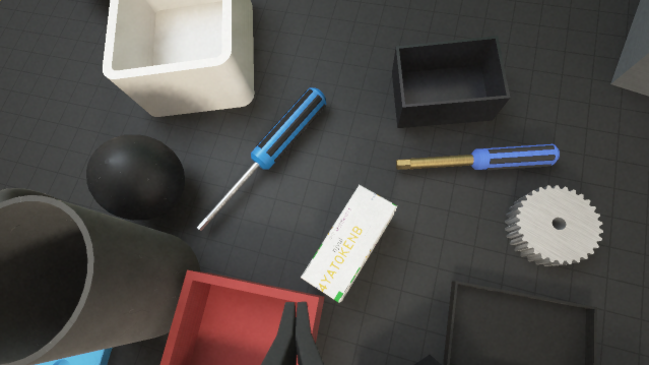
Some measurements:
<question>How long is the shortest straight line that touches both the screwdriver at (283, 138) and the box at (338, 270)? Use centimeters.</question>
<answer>6.9 centimetres.</answer>
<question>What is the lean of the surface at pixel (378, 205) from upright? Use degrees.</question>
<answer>90 degrees.</answer>
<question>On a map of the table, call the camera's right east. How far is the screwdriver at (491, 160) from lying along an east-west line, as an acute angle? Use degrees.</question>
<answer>2 degrees.</answer>
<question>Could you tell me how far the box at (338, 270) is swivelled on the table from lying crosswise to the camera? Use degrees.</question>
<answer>57 degrees.</answer>
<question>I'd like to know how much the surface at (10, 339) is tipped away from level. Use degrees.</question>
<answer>90 degrees.</answer>
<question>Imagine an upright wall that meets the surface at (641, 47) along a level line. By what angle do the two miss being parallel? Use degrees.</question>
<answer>0 degrees.</answer>
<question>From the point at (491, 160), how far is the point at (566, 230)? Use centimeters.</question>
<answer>6.6 centimetres.</answer>
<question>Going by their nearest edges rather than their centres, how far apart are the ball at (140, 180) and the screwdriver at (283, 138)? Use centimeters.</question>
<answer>2.3 centimetres.</answer>
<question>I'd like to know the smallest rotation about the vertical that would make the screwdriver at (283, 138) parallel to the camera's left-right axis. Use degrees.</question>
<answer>50 degrees.</answer>
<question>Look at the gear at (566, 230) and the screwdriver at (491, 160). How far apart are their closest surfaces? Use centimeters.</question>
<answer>1.8 centimetres.</answer>
